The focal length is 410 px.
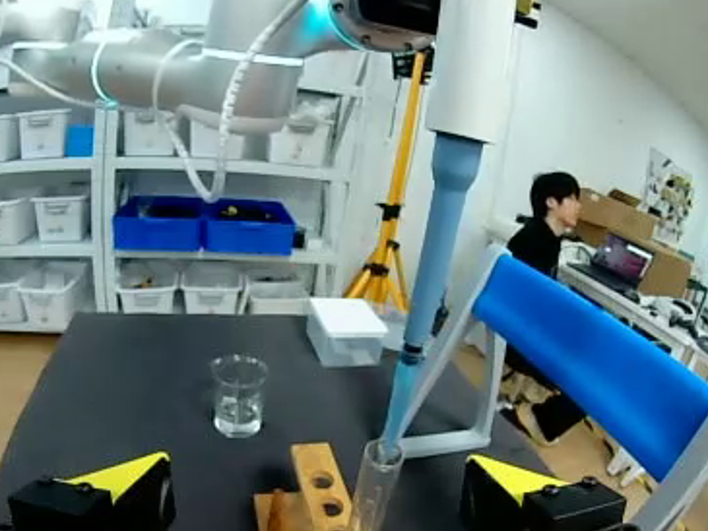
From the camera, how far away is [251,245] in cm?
181.0

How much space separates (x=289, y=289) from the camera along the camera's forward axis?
2217 millimetres

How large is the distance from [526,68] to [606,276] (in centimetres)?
166.2

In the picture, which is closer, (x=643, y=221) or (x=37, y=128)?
(x=37, y=128)

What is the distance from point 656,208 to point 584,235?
4.952ft

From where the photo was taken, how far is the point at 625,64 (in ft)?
9.218

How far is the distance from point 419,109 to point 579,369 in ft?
7.894

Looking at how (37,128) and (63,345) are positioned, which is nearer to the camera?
(63,345)

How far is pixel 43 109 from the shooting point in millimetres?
1682

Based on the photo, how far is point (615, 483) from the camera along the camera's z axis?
1.405 m

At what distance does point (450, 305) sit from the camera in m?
3.005

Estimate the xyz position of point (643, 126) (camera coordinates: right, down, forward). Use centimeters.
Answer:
(280.8, -143.5, 308.7)

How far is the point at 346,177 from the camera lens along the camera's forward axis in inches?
76.94

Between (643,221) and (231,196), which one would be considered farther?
(643,221)

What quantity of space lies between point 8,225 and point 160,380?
1.692 meters

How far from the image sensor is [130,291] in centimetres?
173.6

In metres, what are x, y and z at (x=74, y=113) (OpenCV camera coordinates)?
(-1.490, -0.898, 1.756)
